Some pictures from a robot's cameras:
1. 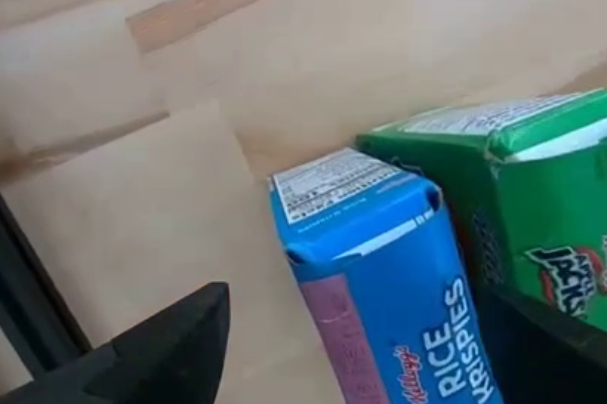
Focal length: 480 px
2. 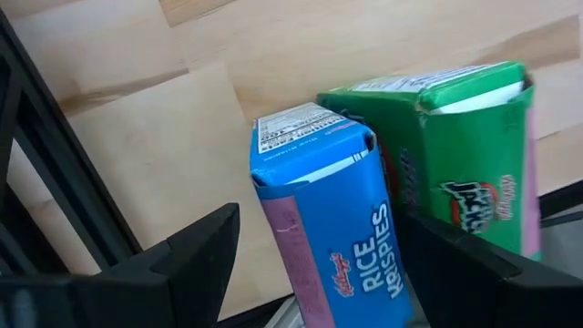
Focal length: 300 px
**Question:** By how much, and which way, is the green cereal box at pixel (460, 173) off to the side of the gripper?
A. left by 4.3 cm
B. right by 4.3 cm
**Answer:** B. right by 4.3 cm

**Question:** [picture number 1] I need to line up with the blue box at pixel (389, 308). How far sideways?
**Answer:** Right by 0.6 cm.

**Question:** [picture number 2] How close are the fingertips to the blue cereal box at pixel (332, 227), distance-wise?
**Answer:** 2.3 cm.

